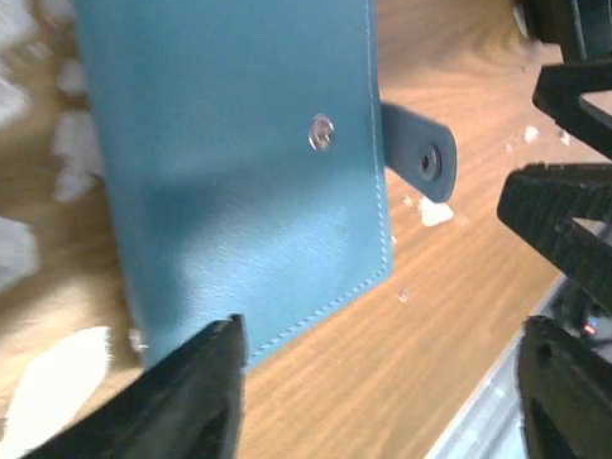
Query: what move, relative to the hand itself, reaches the blue card holder located at [247, 130]
Options: 2.9 cm left, then 3.3 cm down, then 3.2 cm forward | 2.9 cm right, then 3.3 cm down, then 3.2 cm forward | 2.9 cm right, then 3.3 cm up, then 3.2 cm forward | 2.9 cm left, then 3.3 cm up, then 3.2 cm forward
Result: 2.9 cm left, then 3.3 cm up, then 3.2 cm forward
